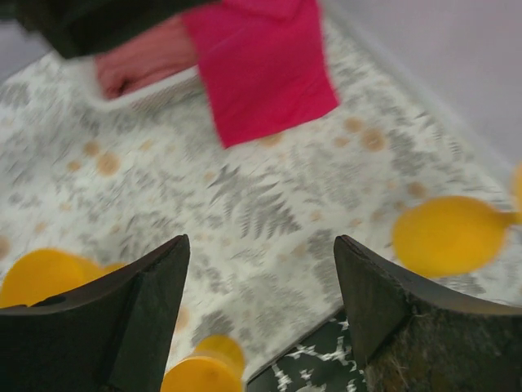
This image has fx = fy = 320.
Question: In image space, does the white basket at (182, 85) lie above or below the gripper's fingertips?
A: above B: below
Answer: A

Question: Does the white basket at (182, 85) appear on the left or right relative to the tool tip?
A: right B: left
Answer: B

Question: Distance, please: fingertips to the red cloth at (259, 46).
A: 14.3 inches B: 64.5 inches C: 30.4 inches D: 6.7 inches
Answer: A

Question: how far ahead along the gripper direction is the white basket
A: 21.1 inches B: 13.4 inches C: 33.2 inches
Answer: B

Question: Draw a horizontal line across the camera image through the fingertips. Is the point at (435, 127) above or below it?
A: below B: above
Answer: B

